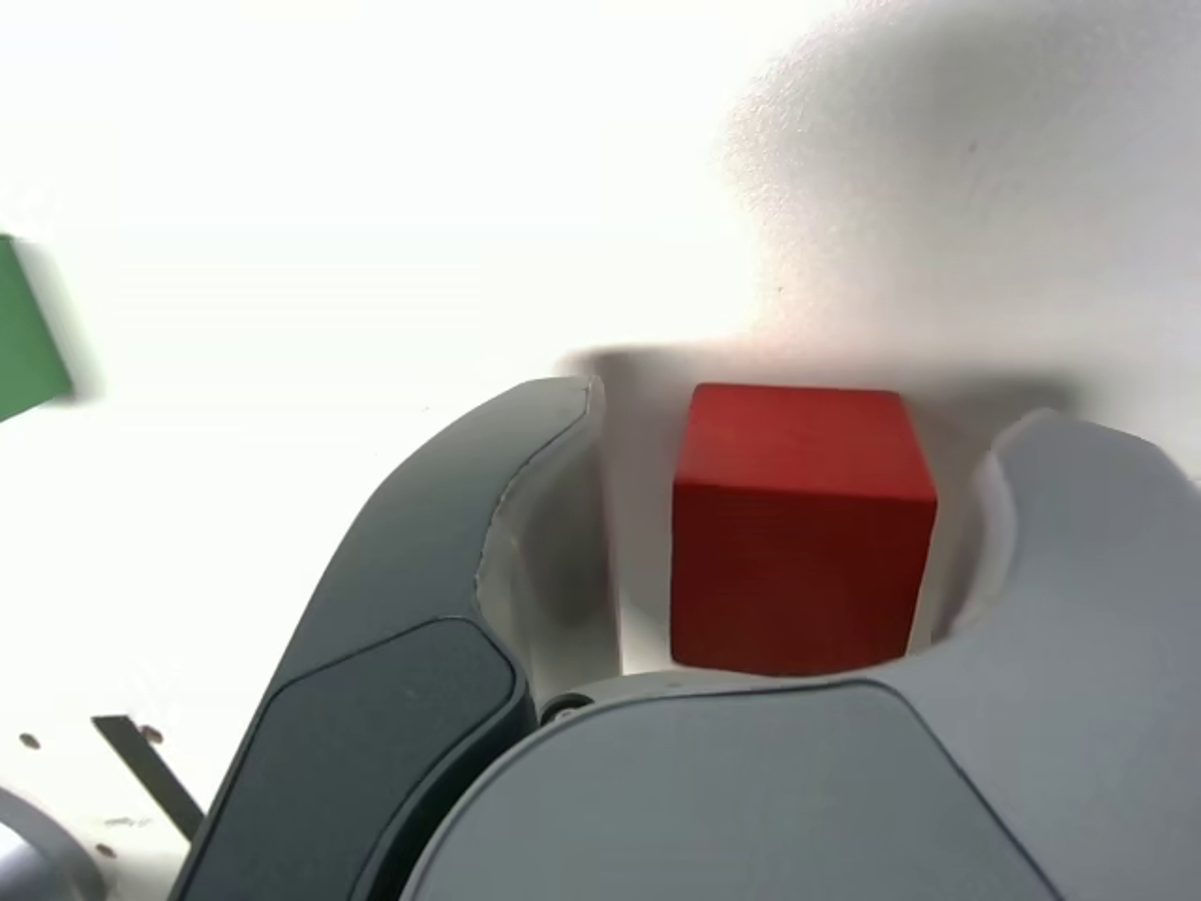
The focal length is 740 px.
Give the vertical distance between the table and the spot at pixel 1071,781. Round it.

Approx. 0.10 meters.

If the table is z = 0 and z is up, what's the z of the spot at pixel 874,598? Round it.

Approx. 0.04 meters.

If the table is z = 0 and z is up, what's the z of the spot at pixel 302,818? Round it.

Approx. 0.11 meters.

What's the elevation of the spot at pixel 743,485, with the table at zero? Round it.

Approx. 0.04 meters.

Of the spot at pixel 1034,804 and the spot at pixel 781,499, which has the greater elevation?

The spot at pixel 1034,804.

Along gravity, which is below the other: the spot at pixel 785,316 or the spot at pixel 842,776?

The spot at pixel 785,316.

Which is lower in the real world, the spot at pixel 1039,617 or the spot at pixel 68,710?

The spot at pixel 68,710.

